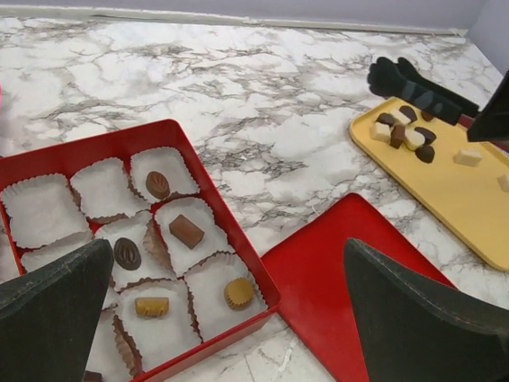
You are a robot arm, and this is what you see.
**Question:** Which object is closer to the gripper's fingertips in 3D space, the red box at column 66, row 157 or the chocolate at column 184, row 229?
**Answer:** chocolate

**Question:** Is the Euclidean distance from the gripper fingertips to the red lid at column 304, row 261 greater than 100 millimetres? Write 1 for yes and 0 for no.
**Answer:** 1

